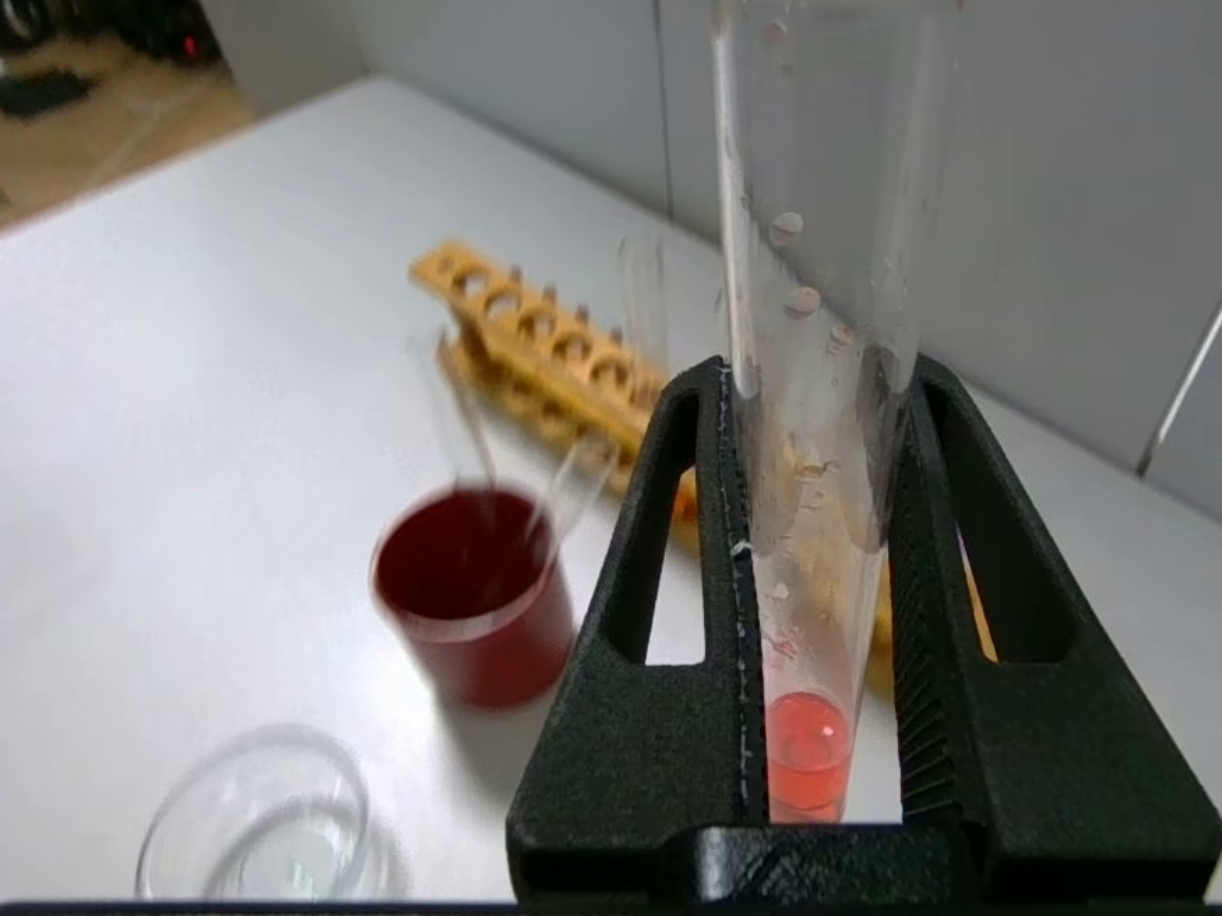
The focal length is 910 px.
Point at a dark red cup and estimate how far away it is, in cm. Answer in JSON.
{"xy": [469, 585], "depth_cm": 45.3}
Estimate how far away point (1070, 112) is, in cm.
44.4
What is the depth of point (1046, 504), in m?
0.531
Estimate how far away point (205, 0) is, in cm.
109.5
